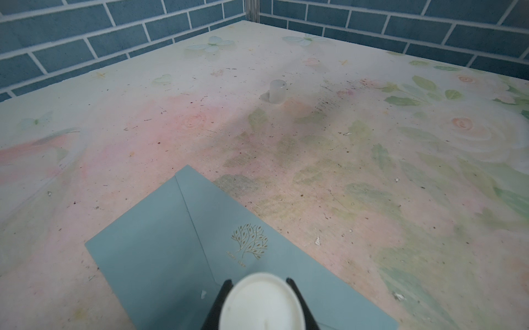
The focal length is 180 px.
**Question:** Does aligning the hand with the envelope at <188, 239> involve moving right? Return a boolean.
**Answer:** False

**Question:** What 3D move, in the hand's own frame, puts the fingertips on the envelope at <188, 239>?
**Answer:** 2.3 inches to the left, 1.1 inches down and 2.4 inches forward

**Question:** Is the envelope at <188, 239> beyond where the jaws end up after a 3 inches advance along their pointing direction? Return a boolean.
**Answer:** False

